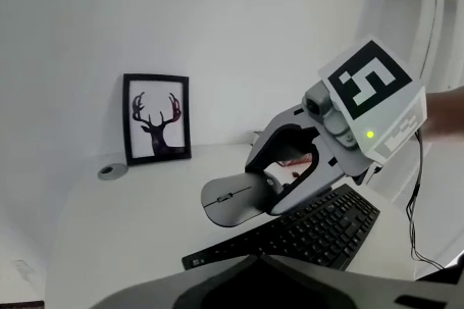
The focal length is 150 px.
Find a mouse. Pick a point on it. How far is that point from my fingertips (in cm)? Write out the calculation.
Where the fingertips would meet: pixel (264, 246), depth: about 11.0 cm
Mouse: pixel (237, 199), depth: about 16.2 cm
Ahead = object depth - fingertip depth = 16.2 - 11.0 = 5.2 cm
Right of the fingertips: about -2.6 cm
Down from the fingertips: about -2.8 cm
Total distance = sqrt(ahead^2 + right^2 + down^2) = sqrt(5.2^2 + (-2.6)^2 + (-2.8)^2) = 6.5 cm
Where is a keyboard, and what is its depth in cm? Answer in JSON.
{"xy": [327, 229], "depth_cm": 24.2}
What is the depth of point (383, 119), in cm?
8.1
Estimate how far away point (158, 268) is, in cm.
14.7
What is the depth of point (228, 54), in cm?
34.9
